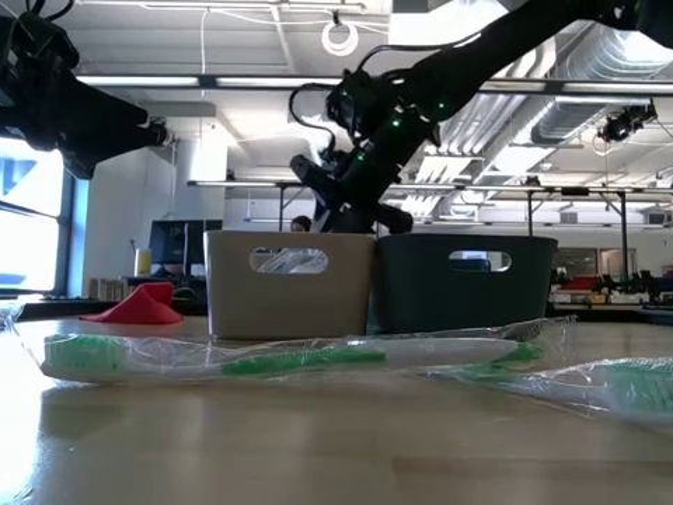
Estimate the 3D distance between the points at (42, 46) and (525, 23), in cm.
47.8
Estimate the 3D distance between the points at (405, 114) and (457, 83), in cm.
6.8
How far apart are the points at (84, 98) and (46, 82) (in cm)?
2.9
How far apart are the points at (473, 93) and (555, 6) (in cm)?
12.1
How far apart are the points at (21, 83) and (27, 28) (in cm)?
4.2
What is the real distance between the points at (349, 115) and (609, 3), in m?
0.32
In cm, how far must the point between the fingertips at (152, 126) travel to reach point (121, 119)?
3.4
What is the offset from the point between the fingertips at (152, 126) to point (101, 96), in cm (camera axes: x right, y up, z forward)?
-2.6, 1.6, -3.6
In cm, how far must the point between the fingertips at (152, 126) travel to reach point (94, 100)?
5.0
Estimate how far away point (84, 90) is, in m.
0.38
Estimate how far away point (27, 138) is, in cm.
39.1
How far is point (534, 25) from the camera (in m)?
0.50
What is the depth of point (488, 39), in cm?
52.3
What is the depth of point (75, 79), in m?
0.37
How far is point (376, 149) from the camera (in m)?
0.56
